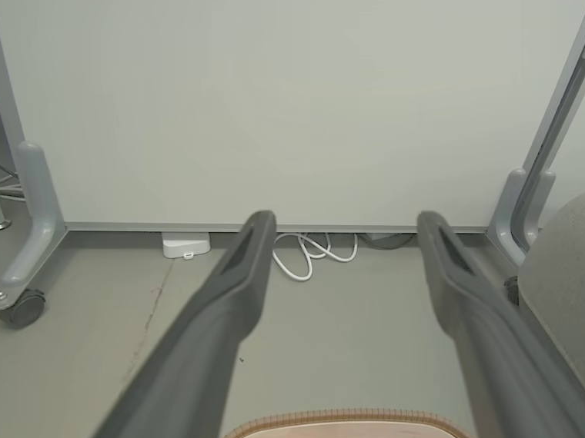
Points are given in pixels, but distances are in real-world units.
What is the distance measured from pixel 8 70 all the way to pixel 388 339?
2.506ft

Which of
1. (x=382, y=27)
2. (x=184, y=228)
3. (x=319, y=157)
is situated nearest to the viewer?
(x=382, y=27)

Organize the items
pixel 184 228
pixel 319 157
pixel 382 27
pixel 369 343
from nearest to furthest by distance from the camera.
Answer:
1. pixel 382 27
2. pixel 369 343
3. pixel 319 157
4. pixel 184 228

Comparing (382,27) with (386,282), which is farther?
(386,282)

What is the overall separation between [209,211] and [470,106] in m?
0.56

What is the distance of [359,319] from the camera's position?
2.342 feet

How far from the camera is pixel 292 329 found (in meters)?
0.69

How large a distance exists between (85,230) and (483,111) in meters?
0.82

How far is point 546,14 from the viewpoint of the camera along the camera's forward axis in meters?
0.58

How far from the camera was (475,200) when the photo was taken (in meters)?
0.80

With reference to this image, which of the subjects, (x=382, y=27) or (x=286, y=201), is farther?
(x=286, y=201)

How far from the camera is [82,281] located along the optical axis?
0.78 metres

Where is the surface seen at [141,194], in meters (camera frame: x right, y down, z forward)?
(-0.283, -0.048, 0.770)

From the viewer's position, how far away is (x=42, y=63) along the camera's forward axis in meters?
0.63

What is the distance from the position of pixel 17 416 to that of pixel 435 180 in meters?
0.79

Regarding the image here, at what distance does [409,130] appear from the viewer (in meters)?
0.70

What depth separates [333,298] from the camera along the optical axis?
29.76 inches

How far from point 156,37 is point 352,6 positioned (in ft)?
1.03

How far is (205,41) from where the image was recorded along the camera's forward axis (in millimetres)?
609

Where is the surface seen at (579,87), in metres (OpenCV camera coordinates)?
(0.577, -0.266, 0.653)

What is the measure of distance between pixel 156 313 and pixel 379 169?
495 mm

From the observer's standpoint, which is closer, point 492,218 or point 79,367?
point 79,367

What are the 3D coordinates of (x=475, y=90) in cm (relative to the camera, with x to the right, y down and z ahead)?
(34.7, -24.7, 65.7)
